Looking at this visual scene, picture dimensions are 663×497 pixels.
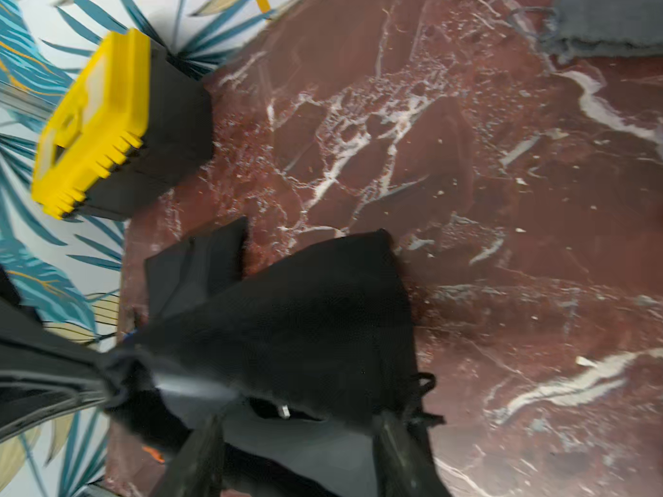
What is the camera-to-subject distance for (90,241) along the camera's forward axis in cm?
69.7

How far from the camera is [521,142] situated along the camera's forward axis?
12.02 inches

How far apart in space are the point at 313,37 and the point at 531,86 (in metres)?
0.299

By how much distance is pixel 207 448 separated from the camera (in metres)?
0.078

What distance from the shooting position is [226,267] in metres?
0.422

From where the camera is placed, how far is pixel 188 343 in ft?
0.427

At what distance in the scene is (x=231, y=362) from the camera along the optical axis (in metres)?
0.134

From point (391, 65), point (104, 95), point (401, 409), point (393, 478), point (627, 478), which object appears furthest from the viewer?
point (104, 95)

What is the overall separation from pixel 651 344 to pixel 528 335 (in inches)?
2.67

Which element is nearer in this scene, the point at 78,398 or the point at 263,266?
the point at 78,398

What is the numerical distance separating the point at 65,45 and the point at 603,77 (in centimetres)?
78.0

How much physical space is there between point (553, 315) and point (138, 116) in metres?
0.516

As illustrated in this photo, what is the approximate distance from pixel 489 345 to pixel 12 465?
0.794 metres

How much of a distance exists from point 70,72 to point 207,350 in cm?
75.1

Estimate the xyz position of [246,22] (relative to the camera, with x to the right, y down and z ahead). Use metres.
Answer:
(-0.152, -0.374, 0.554)

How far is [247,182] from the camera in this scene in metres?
0.493

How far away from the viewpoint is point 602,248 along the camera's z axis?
0.267 m

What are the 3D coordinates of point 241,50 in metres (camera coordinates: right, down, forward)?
(-0.163, -0.332, 0.559)

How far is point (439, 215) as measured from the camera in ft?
1.087

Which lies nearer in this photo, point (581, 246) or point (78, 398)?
point (78, 398)

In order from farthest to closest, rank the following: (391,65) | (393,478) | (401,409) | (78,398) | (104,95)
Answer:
(104,95)
(391,65)
(401,409)
(78,398)
(393,478)

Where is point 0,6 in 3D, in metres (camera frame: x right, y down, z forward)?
(-0.536, -0.367, 0.458)
